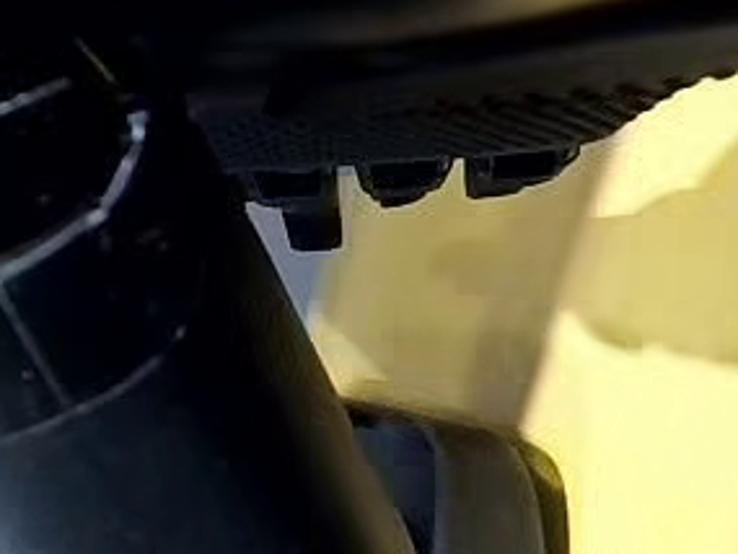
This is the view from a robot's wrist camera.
Along the viewing direction, how far away is the spot at pixel x=19, y=273? Reply in plain English.
Its depth is about 5.5cm.
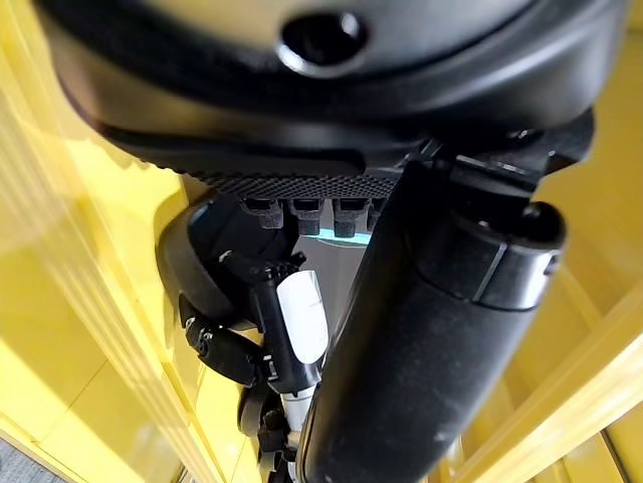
Along the viewing direction, how far away is the spot at pixel x=526, y=302? Reply in plain English.
Its depth is about 5.9cm.
